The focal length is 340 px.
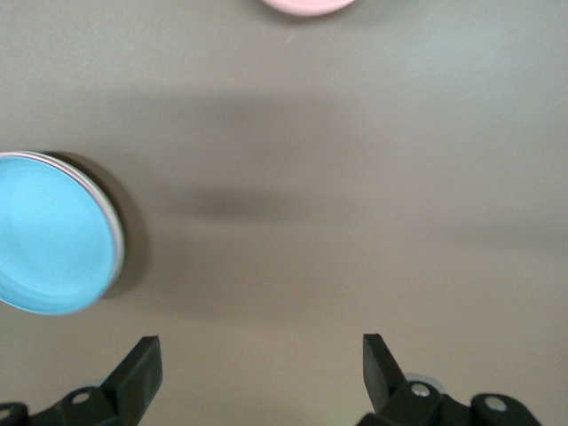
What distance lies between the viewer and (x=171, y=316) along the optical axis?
470 mm

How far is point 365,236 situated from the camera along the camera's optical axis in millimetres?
388

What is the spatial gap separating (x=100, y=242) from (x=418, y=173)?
37.8cm

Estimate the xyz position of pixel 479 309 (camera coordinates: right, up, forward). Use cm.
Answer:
(22.6, -11.1, 39.8)

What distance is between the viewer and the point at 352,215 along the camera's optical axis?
1.251ft

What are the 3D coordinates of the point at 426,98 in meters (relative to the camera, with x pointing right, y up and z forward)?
(0.135, 0.111, 0.330)

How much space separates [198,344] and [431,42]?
46.0 centimetres

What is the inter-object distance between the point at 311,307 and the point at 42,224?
353 mm

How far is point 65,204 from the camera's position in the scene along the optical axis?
410 millimetres

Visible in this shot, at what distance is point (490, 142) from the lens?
1.093 ft

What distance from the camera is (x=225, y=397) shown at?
1.660ft

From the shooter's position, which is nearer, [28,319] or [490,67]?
[490,67]

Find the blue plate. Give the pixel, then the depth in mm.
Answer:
(50,233), 427 mm

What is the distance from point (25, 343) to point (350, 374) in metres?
0.493

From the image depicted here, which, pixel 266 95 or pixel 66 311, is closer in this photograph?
pixel 266 95

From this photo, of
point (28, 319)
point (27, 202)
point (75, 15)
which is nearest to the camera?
point (75, 15)

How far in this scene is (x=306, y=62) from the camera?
1.097ft

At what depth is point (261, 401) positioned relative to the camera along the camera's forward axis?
0.500 m
